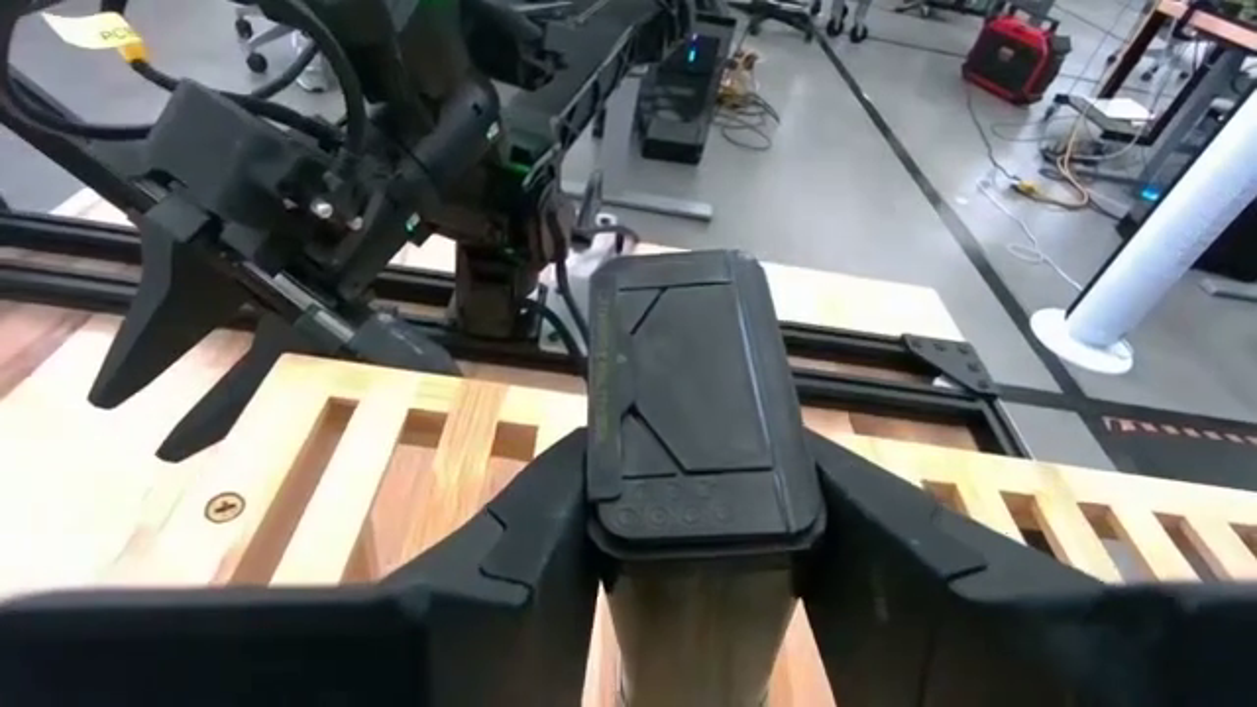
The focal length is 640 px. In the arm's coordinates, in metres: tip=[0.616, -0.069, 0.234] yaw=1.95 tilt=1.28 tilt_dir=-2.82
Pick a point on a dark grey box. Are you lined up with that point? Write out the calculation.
Dark grey box: at (704, 419)
Where the gripper would land if lowered straight down: (687, 458)
Error right in the picture ≈ -0.003 m
Error up in the picture ≈ -0.012 m (measured in the arm's xy plane; from this camera angle, the point appears above the landing spot)
Picture right, in the arm's axes = (cos(yaw), sin(yaw)) = (cos(1.95), sin(1.95)) = (-0.370, 0.929)
Picture up, in the arm's axes = (-sin(yaw), cos(yaw)) = (-0.929, -0.370)
Move = error right · picture right + error up · picture up = -0.003 · (-0.370, 0.929) + (-0.012) · (-0.929, -0.370) = (0.012, 0.002) m
New position = tip + move = (0.616, -0.069) + (0.012, 0.002) = (0.628, -0.067) m
Distance to move = √(0.012² + 0.002²) = 0.012 m
Lined up (within 0.02 m)? 0.012 < 0.02, so yes
